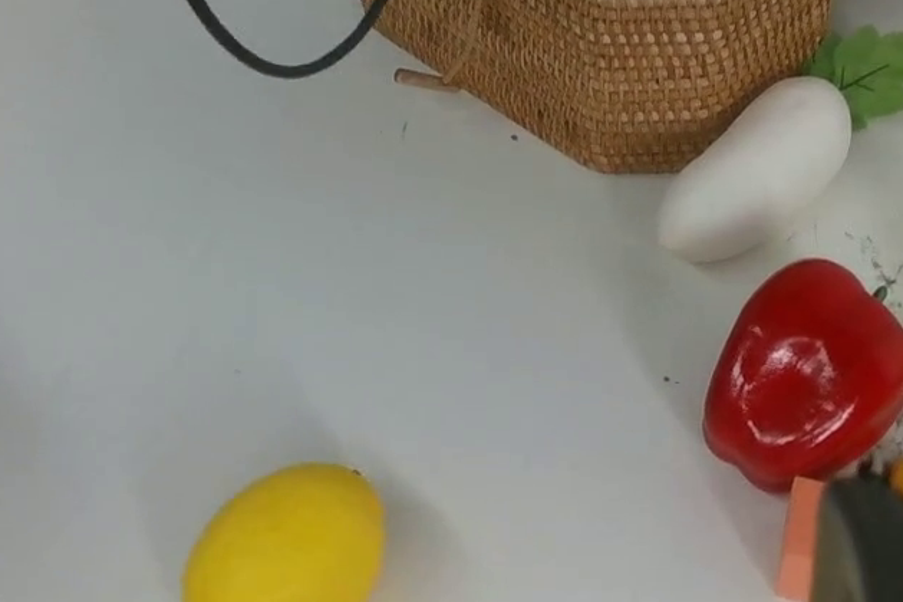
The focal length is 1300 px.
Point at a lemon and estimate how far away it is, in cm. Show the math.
Position in the image: (284, 565)
Edges: (184, 568), (381, 568)
Size in pixels = 381 - 184 = 197 px
True size ≈ 7.5 cm
Distance from the camera = focal length · true size / size in pixels = 1300 · 7.5 / 197 = 49.5 cm
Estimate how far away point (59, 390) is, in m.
0.621
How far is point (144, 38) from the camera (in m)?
0.800
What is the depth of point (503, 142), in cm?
70.7
